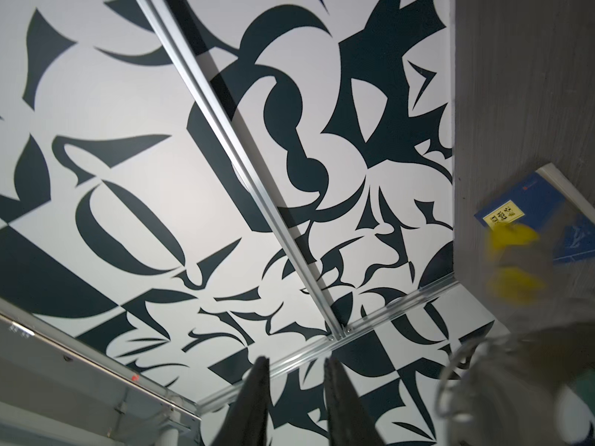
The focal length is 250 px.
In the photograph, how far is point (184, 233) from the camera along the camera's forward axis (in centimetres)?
51.2

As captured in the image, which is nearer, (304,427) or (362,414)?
(362,414)

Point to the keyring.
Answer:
(498, 386)

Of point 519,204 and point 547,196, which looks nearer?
point 547,196

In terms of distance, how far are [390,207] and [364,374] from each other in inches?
18.47

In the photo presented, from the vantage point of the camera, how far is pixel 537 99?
33.2 cm

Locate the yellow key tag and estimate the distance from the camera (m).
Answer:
(514, 236), 0.451 m

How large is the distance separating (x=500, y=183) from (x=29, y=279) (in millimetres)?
895

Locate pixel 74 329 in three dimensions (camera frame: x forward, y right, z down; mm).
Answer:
(561, -499, 223)

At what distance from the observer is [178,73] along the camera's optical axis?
0.382m

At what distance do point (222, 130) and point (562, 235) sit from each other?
538 millimetres

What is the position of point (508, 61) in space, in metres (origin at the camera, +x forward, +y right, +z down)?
(0.347, 0.293, -0.210)

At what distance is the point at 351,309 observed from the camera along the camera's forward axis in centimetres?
78.4

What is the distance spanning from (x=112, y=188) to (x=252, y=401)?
0.492 meters

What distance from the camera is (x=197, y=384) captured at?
0.777 meters

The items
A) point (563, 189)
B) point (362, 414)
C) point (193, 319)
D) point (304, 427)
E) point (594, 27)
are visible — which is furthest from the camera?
point (304, 427)

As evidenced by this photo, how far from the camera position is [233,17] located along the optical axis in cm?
36.8

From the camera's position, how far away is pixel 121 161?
0.421m

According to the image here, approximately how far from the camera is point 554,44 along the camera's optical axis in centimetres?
29.1
